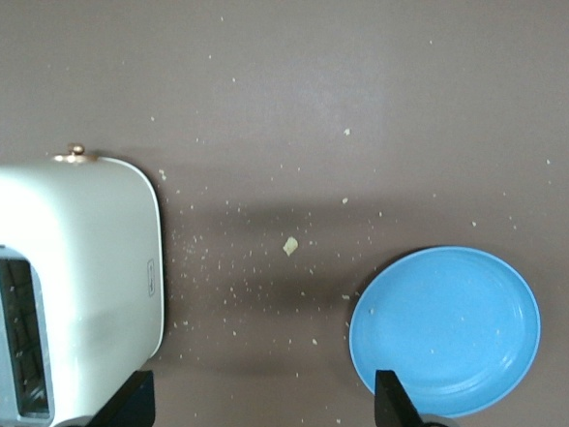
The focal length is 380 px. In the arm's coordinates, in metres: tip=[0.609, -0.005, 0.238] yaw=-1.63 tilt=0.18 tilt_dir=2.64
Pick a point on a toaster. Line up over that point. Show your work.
Toaster: at (70, 278)
Spot straight below the gripper: (297, 237)
Gap right in the picture ≈ -0.150 m
Gap up in the picture ≈ 0.011 m (measured in the arm's xy plane; from this camera angle, the point appears below the landing spot)
Picture right, in the arm's axes = (cos(yaw), sin(yaw)) = (cos(-1.63), sin(-1.63)) = (-0.059, -0.998)
Picture up, in the arm's axes = (-sin(yaw), cos(yaw)) = (0.998, -0.059)
Move = gap right · picture right + gap up · picture up = -0.150 · (-0.059, -0.998) + 0.011 · (0.998, -0.059) = (0.020, 0.149) m
Target = tip + move = (0.609, -0.005) + (0.020, 0.149) = (0.629, 0.144) m
Length of the move = √(0.020² + 0.149²) = 0.150 m
Lined up to begin with (within 0.02 m)? 0.150 ≥ 0.02, so no
